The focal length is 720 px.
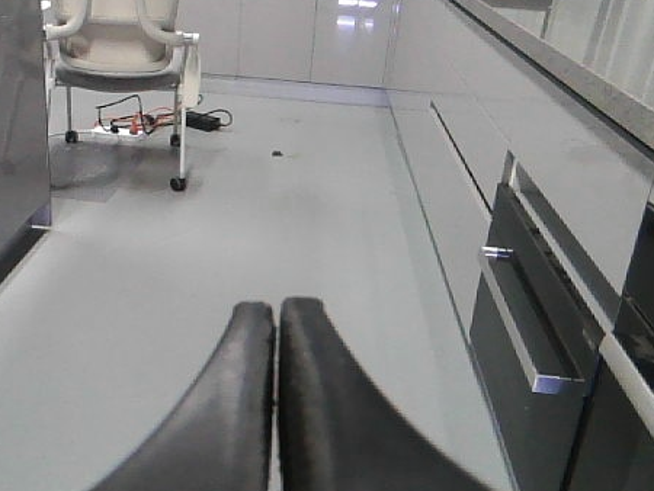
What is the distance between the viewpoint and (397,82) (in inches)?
131.53

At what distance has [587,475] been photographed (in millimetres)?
1006

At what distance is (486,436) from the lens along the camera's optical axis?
1.54 metres

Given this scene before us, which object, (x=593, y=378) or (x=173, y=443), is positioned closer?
(x=173, y=443)

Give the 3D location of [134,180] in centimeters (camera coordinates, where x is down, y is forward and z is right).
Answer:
(-23.7, 260.6, -71.2)

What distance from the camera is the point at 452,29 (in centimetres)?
205.8

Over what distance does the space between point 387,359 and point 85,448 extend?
715mm

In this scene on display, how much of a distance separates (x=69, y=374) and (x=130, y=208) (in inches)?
35.75

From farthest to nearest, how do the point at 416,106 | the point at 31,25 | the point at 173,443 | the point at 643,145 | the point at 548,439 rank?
1. the point at 416,106
2. the point at 31,25
3. the point at 548,439
4. the point at 643,145
5. the point at 173,443

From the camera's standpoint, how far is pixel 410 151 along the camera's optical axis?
284.8cm

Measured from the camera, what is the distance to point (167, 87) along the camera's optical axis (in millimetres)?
2507

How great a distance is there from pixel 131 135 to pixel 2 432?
1.88m

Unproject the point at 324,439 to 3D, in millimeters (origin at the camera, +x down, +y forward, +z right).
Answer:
(21, 80, 0)

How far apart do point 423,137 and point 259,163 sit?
2.372 feet

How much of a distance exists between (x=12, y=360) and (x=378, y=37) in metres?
2.68

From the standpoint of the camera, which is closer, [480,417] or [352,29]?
[480,417]

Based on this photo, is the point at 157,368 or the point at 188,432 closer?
the point at 188,432

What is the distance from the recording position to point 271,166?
9.456 feet

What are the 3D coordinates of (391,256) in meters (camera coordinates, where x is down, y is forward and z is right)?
(0.033, 2.240, 0.197)

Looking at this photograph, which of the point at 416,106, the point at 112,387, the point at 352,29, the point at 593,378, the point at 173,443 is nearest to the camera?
the point at 173,443

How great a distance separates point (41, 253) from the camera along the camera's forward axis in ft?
6.71

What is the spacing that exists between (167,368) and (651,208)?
3.666 ft

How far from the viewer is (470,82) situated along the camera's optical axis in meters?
1.80
